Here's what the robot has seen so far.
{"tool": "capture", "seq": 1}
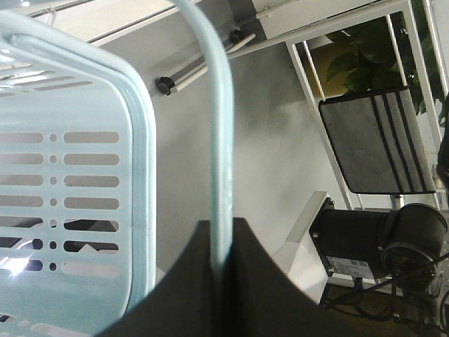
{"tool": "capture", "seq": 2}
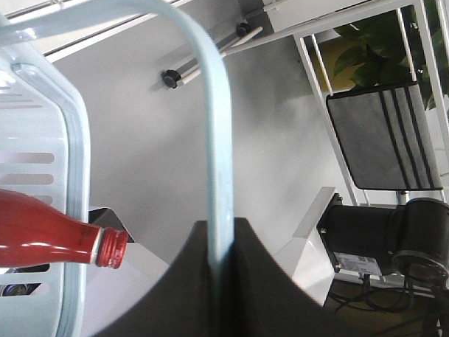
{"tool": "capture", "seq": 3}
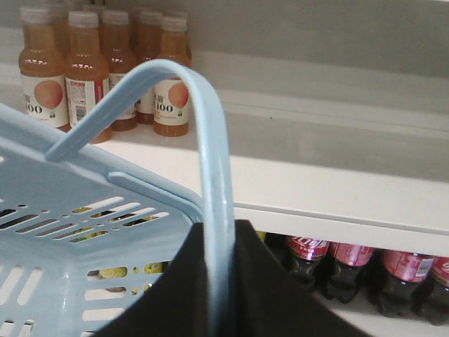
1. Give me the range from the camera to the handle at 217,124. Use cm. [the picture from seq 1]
9.8
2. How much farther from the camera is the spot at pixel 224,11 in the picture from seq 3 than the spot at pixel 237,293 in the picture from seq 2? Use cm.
54.8
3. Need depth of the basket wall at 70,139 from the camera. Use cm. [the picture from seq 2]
27.8
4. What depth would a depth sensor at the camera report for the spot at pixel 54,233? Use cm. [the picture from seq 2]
25.1
